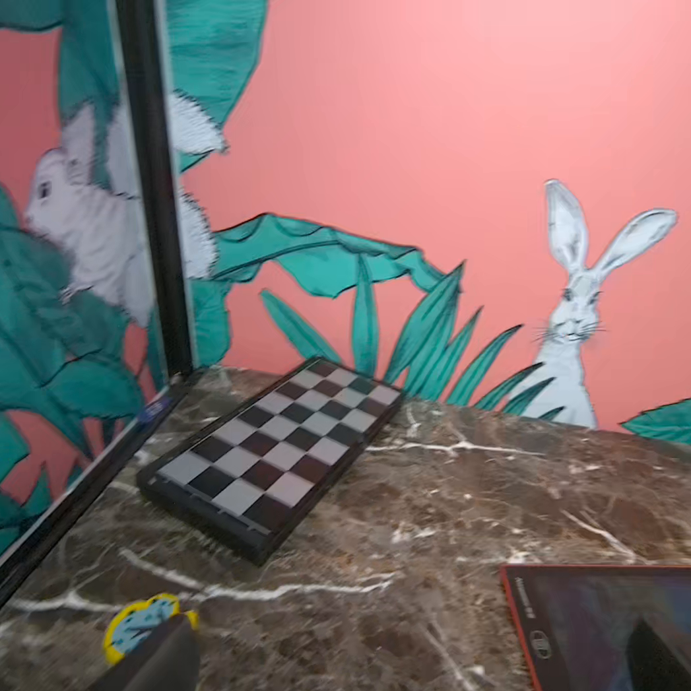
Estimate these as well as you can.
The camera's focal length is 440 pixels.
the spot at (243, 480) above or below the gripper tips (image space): Above
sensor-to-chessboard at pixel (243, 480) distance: 0.407m
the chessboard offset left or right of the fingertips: Left: 0.155m
